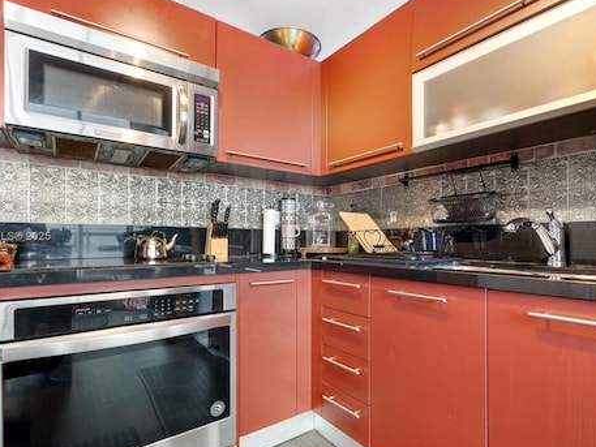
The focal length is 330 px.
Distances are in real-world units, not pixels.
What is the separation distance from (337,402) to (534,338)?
0.93 m

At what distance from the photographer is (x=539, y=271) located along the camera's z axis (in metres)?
1.07

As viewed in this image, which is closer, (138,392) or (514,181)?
(138,392)

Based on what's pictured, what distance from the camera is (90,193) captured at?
1.64m

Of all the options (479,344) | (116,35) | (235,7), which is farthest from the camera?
(235,7)

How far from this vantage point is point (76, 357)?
1083 millimetres

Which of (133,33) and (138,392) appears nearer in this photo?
(138,392)

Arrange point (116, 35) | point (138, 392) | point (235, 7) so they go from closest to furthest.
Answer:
point (138, 392) < point (116, 35) < point (235, 7)

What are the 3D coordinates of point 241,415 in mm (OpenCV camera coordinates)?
(-249, 855, 1433)

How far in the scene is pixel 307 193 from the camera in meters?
2.40

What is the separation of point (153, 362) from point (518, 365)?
1.21m

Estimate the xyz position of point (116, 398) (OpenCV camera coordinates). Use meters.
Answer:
(-0.65, 0.63, 1.16)

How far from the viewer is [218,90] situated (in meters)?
1.69

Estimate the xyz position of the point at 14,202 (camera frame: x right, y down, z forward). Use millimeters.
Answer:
(-1256, -88, 1483)

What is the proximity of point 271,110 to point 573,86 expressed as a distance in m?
1.33

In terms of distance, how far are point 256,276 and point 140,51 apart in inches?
42.5

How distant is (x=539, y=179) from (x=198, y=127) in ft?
5.07

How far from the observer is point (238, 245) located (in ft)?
6.76

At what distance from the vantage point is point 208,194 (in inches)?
77.8

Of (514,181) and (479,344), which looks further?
(514,181)

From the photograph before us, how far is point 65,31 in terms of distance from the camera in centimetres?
129

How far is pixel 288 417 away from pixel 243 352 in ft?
1.45

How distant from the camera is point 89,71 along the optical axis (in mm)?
1366
